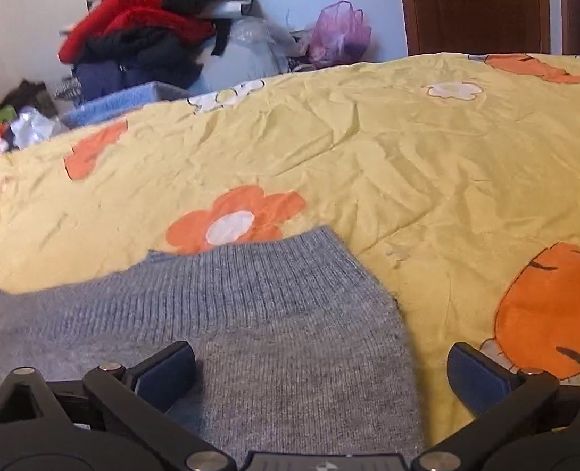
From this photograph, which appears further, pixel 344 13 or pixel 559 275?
pixel 344 13

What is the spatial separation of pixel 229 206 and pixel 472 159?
0.176 meters

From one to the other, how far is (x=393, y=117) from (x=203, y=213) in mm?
191

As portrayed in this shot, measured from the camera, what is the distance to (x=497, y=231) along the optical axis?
0.191 metres

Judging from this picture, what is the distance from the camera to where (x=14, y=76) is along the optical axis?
85.37 inches

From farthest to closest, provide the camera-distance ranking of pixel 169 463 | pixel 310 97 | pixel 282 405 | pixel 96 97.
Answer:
pixel 96 97 → pixel 310 97 → pixel 282 405 → pixel 169 463

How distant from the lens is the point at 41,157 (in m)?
0.521

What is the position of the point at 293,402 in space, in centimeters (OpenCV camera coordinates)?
(0.0, 5.8, 13.1)

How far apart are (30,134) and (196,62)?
105.8cm

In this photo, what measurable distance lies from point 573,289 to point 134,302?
21.5cm

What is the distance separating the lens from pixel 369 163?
0.283 meters

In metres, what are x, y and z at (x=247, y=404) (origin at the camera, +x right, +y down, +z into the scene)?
(-0.016, 0.058, 0.128)

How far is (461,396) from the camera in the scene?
11.3 centimetres

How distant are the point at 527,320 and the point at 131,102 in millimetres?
793

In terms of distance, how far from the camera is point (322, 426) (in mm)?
120

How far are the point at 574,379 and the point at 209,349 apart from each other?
14.2cm

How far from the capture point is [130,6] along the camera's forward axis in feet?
4.352

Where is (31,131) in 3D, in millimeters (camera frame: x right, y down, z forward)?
(-553, -223, 691)

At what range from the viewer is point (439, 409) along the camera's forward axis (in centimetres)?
12.3

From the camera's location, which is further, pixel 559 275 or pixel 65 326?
pixel 65 326

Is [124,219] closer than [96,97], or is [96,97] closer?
[124,219]

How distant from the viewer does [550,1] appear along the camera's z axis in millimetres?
1652

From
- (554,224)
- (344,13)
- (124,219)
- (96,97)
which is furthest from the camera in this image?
(344,13)
